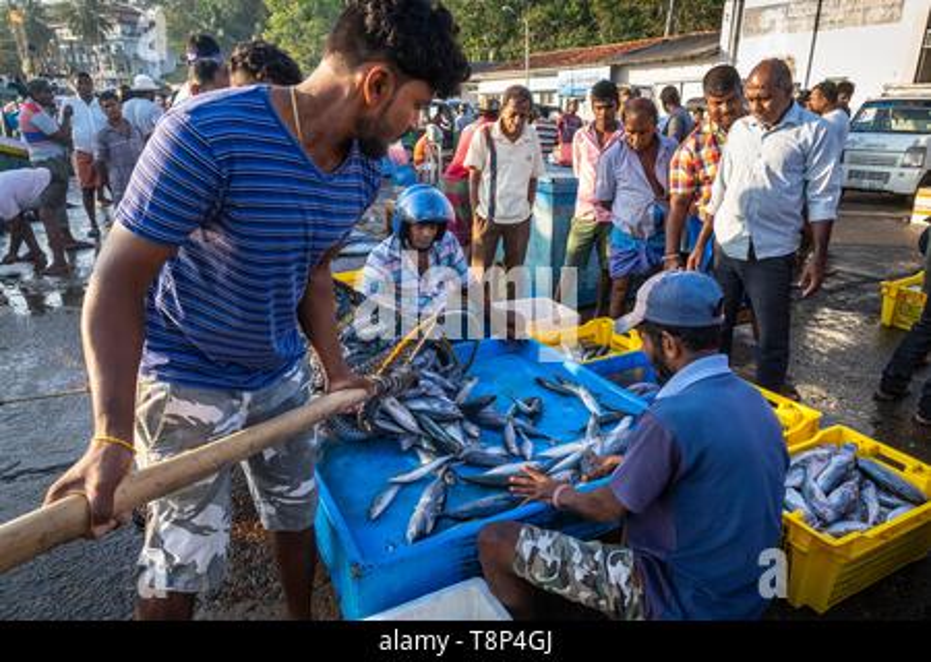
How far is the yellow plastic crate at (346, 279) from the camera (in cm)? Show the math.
Endpoints: (332, 275), (361, 275)
True size: about 25.7 cm
Size in the image = 361 - 332 = 29 px
Focal length: about 620 px
Distance = focal length * true size / size in the image = 620 * 25.7 / 29 = 549.4 cm
